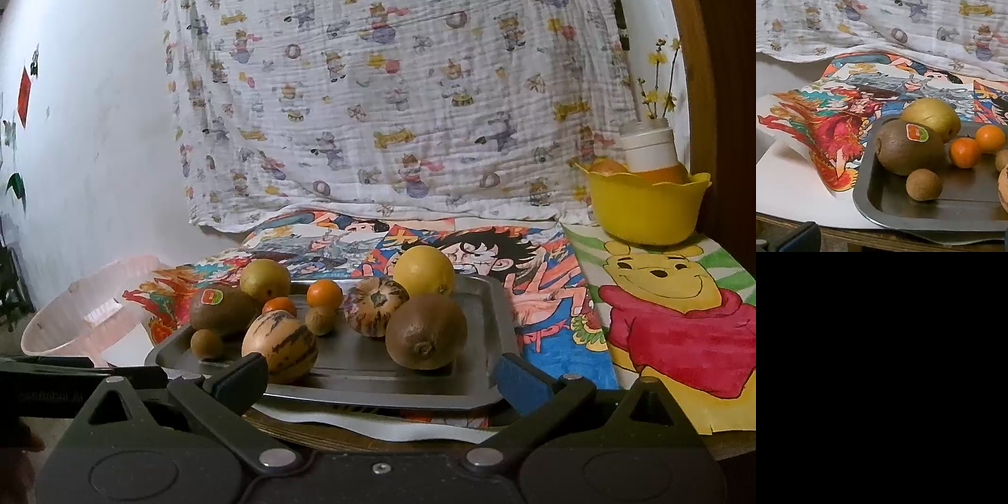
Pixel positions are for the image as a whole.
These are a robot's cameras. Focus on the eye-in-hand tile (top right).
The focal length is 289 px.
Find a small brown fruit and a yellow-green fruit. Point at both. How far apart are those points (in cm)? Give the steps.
Small brown fruit: at (924, 184), depth ≈ 23.0 cm
Yellow-green fruit: at (932, 117), depth ≈ 29.7 cm
Offset across the image ≈ 6.3 cm
Depth offset = 29.7 − 23.0 = 6.7 cm
Straight-line distance = √(offset across the image² + depth offset²) = √(6.3² + 6.7²) = 9.2 cm
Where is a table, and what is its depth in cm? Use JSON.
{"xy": [949, 249], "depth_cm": 21.4}
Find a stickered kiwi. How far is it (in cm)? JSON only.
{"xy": [906, 147], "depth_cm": 24.9}
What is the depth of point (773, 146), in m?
0.293
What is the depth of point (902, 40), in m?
0.591
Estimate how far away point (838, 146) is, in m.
0.308
